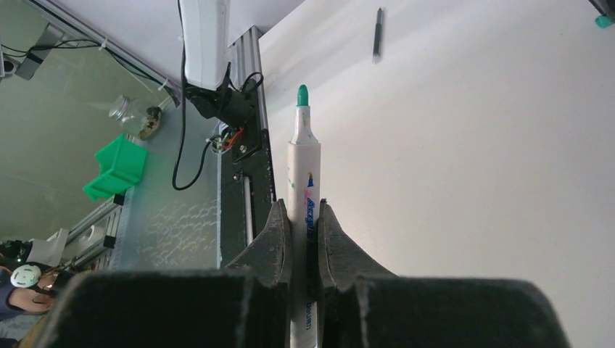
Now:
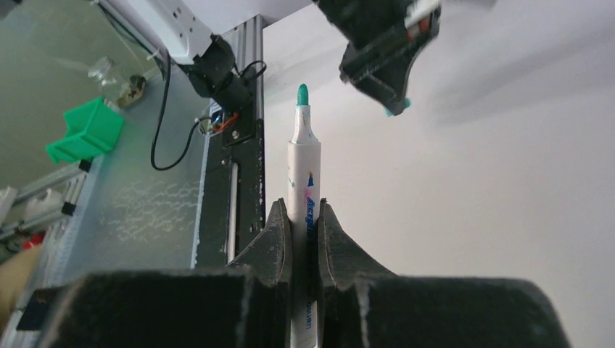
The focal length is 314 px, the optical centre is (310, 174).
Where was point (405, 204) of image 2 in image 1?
[413, 194]
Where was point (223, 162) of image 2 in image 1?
[235, 177]
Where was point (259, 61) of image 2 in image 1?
[257, 71]
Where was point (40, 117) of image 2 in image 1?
[82, 159]
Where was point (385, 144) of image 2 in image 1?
[386, 134]
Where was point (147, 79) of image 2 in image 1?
[162, 108]
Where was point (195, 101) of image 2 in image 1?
[204, 122]
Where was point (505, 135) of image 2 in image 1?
[511, 103]
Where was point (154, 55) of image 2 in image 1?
[164, 85]
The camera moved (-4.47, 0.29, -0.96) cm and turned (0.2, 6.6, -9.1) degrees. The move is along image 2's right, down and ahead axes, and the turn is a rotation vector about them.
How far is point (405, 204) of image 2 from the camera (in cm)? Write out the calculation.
Match in image 1: (413, 194)
Lens distortion: small
Without the rotation = (413, 194) rotated by (-0.2, -6.6, 9.1) degrees = (370, 207)
Shift in x = 370 − 405 = -35 px
Pixels from centre = 370 − 310 = 60 px
Depth = (focal length × move right − pixels from centre × move ahead) ÷ shift = (314 × (-4.47) − 60 × (-0.96)) ÷ (-35) = (-1403.58 − (-57.6)) ÷ (-35) = -1345.98 ÷ (-35) = 38.5 cm
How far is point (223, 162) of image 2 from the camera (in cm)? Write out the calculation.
Match in image 1: (235, 177)
Lens distortion: small
Without the rotation = (235, 177) rotated by (-0.2, -6.6, 9.1) degrees = (196, 163)
Shift in x = 196 − 223 = -27 px
Pixels from centre = 196 − 310 = -114 px
Depth = (focal length × move right − pixels from centre × move ahead) ÷ shift = (314 × (-4.47) − (-114) × (-0.96)) ÷ (-27) = (-1403.58 − 109.44) ÷ (-27) = -1513.02 ÷ (-27) = 56.0 cm
